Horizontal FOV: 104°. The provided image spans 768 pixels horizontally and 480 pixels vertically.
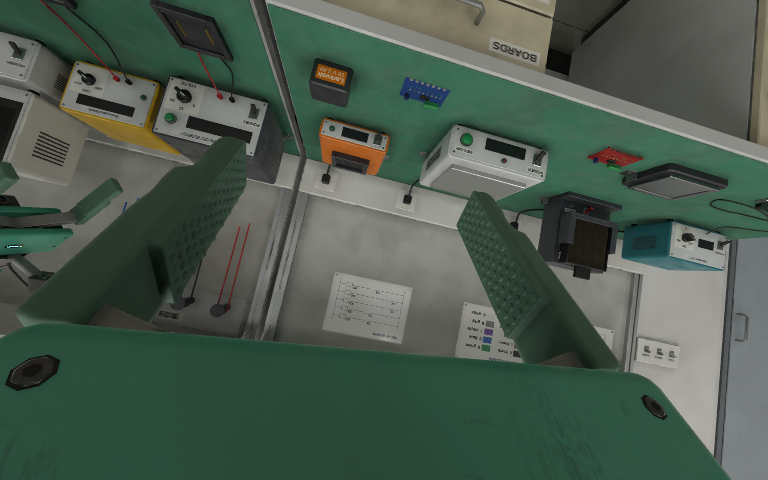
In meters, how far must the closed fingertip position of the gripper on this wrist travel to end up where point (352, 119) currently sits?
0.692

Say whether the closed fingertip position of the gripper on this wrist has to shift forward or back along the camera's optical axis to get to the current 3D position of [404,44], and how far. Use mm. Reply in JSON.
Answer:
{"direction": "forward", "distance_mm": 353}

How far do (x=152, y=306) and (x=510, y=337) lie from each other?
11.0cm

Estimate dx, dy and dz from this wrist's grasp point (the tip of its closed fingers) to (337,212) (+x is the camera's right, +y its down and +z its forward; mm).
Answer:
(-168, -80, 1008)

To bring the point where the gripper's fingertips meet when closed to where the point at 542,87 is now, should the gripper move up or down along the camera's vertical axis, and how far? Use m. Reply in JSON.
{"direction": "up", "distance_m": 0.242}

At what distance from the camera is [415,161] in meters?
0.952

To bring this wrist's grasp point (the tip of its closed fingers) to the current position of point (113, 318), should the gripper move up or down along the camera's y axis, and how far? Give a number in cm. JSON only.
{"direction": "down", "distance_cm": 4.0}

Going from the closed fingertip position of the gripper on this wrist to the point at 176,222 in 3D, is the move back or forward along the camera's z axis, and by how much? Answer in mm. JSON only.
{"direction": "back", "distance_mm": 65}

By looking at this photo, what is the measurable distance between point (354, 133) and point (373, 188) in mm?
392

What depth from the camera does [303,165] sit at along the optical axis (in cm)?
117.0

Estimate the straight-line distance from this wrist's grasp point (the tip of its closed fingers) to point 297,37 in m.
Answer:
0.522

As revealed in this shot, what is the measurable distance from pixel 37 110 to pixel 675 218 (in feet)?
5.923

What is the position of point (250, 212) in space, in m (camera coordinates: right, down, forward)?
(-0.487, -0.100, 1.103)

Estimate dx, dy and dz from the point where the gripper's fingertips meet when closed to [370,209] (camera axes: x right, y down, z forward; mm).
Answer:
(-43, -94, 1030)

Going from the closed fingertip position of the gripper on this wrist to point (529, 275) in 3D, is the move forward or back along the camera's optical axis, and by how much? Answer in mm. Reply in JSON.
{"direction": "back", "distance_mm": 41}

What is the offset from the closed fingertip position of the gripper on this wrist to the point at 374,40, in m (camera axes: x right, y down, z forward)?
(-0.006, -0.302, 0.351)

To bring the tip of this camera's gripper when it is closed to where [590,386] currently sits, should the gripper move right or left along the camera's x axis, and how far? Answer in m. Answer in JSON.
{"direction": "right", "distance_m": 0.047}

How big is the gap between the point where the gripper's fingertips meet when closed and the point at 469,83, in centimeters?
50.8

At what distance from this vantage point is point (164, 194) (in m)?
0.085

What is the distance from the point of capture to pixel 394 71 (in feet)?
1.834
